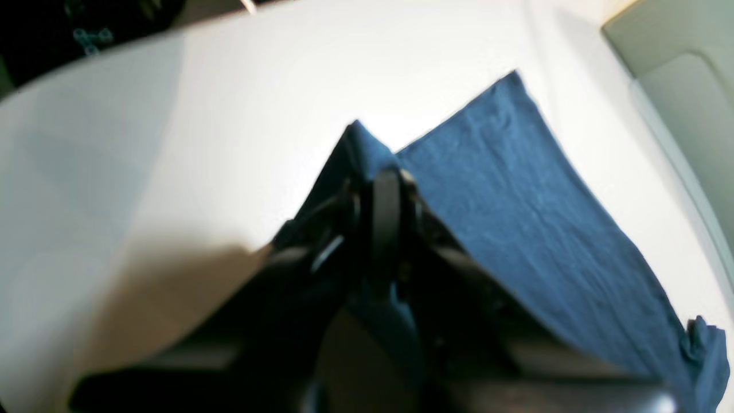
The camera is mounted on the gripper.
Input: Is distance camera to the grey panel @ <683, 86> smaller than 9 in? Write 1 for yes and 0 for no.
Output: 0
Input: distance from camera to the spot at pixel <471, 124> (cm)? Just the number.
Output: 33.1
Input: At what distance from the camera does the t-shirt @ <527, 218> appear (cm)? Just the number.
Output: 32.6
